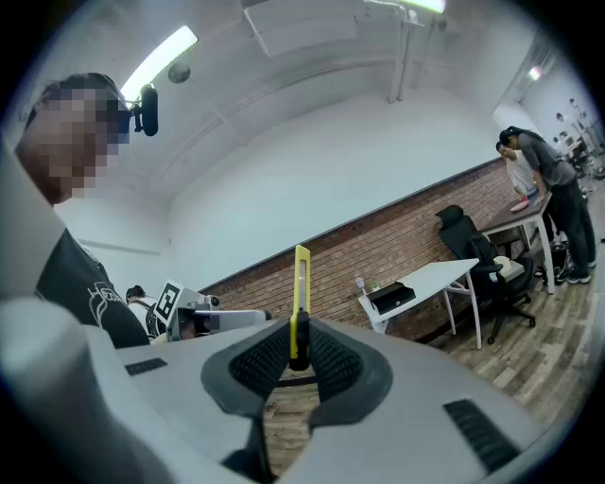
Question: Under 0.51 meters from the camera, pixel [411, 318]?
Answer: no

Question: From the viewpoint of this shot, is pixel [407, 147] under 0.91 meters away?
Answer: no

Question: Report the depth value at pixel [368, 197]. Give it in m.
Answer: 1.200 meters

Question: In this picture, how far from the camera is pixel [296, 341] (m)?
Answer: 0.102 meters

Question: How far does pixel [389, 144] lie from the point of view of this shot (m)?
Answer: 1.224 meters

